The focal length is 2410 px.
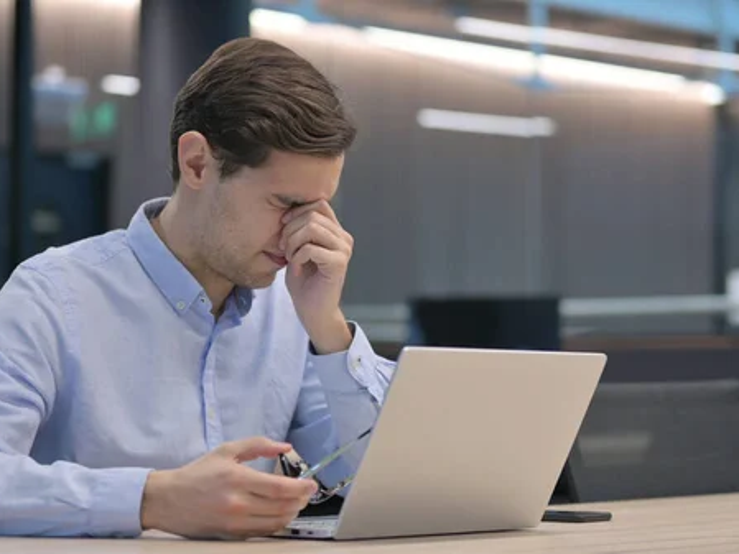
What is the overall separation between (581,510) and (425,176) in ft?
34.6

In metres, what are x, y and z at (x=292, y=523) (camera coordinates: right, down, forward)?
(-0.09, 0.29, 2.87)

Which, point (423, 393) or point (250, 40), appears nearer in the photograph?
point (423, 393)

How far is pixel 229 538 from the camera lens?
2.61m

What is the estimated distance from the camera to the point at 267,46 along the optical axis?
3236 millimetres

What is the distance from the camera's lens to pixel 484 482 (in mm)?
2749

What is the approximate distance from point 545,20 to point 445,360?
1181 centimetres

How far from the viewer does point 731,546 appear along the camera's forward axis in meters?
2.58

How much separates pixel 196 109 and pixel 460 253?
419 inches

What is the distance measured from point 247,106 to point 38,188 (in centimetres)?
931

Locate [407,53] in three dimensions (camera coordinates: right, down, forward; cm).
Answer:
(21, -126, 1361)

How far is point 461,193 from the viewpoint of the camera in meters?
13.8

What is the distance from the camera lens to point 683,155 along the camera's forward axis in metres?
13.2

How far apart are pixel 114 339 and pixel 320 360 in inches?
12.2

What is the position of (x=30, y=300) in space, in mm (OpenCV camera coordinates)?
(-432, 29, 3074)

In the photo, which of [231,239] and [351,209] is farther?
[351,209]

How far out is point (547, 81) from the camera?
551 inches

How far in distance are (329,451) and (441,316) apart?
18.0 feet

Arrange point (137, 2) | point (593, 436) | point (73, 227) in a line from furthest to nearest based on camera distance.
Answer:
point (73, 227), point (137, 2), point (593, 436)

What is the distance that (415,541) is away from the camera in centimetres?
265

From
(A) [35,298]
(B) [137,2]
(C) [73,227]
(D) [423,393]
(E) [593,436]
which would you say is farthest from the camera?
(C) [73,227]

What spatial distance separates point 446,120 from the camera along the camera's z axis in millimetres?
13764
